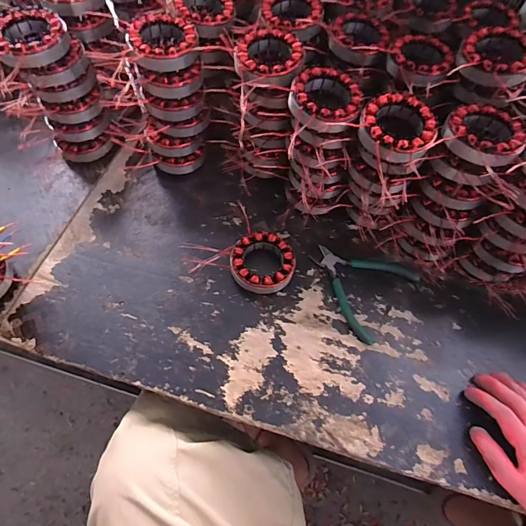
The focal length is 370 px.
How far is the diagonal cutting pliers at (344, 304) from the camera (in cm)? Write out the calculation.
Edges: (319, 245), (372, 344)
Real size across the line of sight ≈ 16.0 cm
Apparent size = √((372 − 319)² + (344 − 245)²) = 112 px
Distance = focal length × real size / apparent size = 370 × 16.0 / 112 = 52.9 cm
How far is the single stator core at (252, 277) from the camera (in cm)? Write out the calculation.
Edges: (229, 262), (296, 262)
Real size across the line of sight ≈ 9.3 cm
Apparent size = 296 − 229 = 67 px
Distance = focal length × real size / apparent size = 370 × 9.3 / 67 = 51.4 cm
